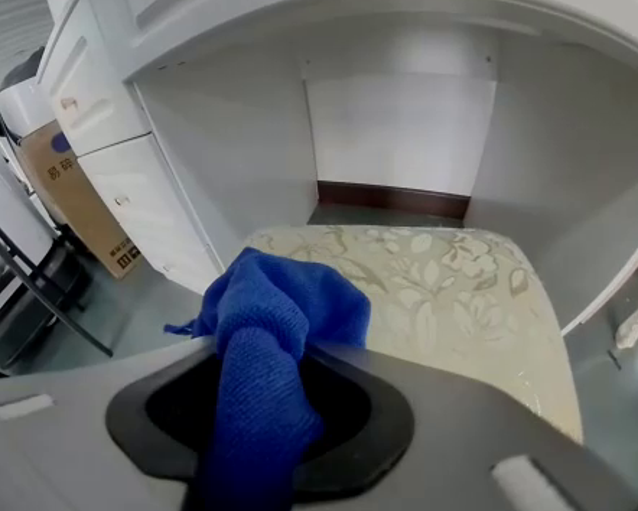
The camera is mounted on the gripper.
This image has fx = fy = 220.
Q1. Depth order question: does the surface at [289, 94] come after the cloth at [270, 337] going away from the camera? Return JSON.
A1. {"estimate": true}

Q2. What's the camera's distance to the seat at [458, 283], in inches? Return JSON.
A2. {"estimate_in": 5.4}

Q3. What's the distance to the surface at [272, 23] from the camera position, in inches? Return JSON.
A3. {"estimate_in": 4.7}

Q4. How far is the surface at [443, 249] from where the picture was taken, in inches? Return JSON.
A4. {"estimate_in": 6.1}

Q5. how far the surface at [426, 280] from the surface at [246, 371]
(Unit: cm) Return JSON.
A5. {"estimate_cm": 12.0}

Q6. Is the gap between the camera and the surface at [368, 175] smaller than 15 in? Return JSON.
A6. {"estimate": false}

